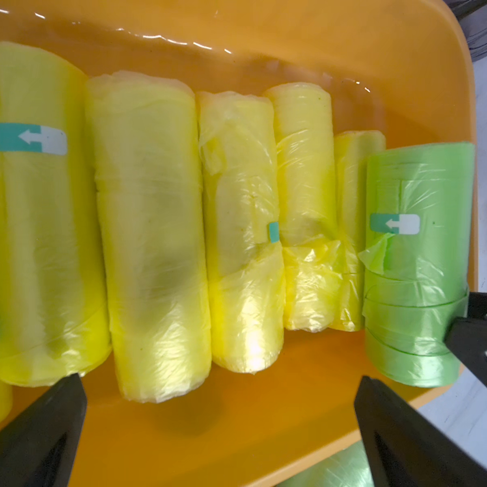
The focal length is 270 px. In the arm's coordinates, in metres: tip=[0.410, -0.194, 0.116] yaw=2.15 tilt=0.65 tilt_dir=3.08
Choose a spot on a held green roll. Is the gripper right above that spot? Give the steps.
Held green roll: at (416, 261)
Where the gripper would land: (200, 355)
Error right in the image ≈ 0.114 m
Error up in the image ≈ 0.040 m
Image right, in the arm's axes = (cos(yaw), sin(yaw)) = (cos(2.15), sin(2.15)) = (-0.547, 0.837)
Image up, in the arm's axes = (-sin(yaw), cos(yaw)) = (-0.837, -0.547)
Move = error right × image right + error up × image up = 0.114 × (-0.547, 0.837) + 0.040 × (-0.837, -0.547) = (-0.096, 0.074) m
New position = tip + move = (0.410, -0.194) + (-0.096, 0.074) = (0.314, -0.120) m
Length of the move = √((-0.096)² + 0.074²) = 0.121 m
Lined up (within 0.02 m)? 0.121 ≥ 0.02, so no
